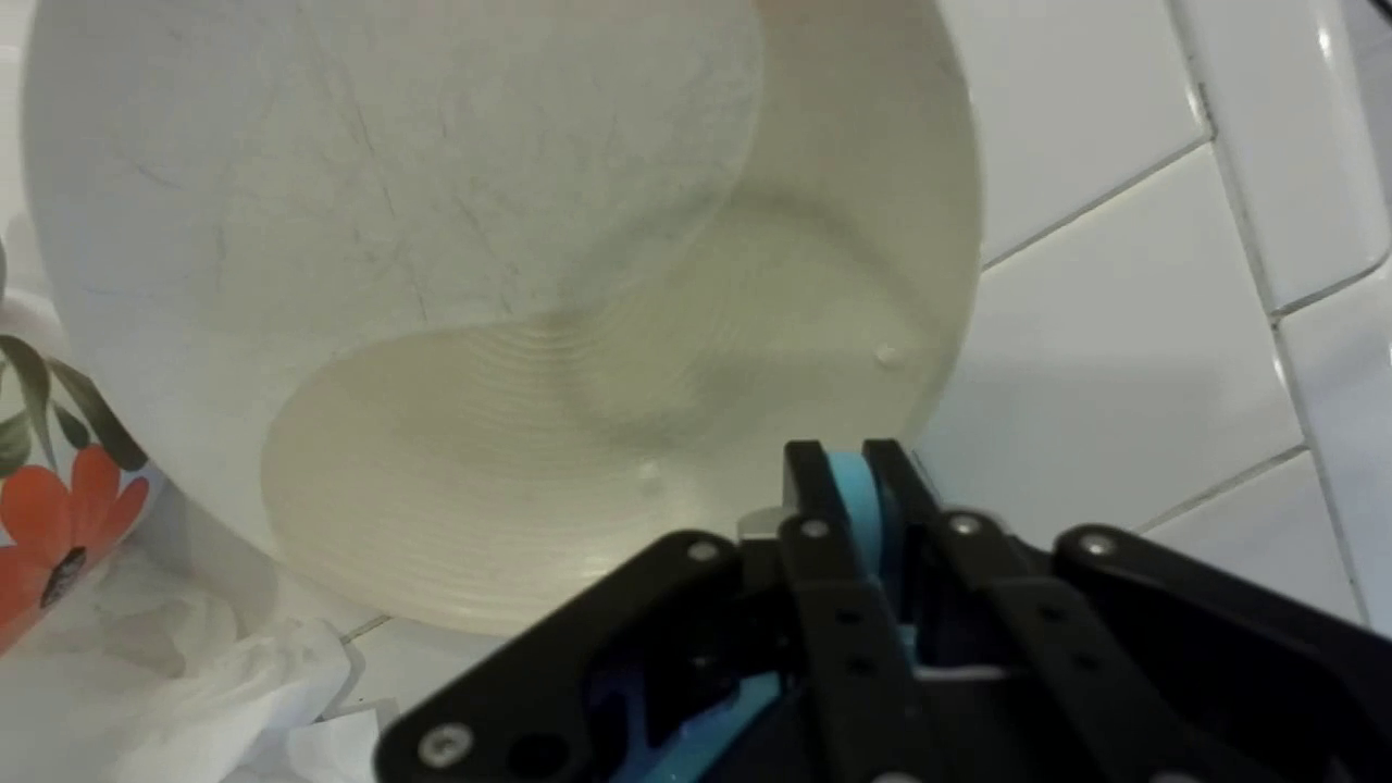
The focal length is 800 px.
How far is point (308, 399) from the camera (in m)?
0.221
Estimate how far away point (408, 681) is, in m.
0.276
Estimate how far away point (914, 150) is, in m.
0.185
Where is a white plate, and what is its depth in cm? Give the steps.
Pixel: (495, 257)
Opposite edges: (62, 316), (966, 316)
Apparent span = 966 - 62 = 904 px
True span: about 21.6 cm
Depth = focal length * true span / apparent span = 800 * 21.6 / 904 = 19.1 cm
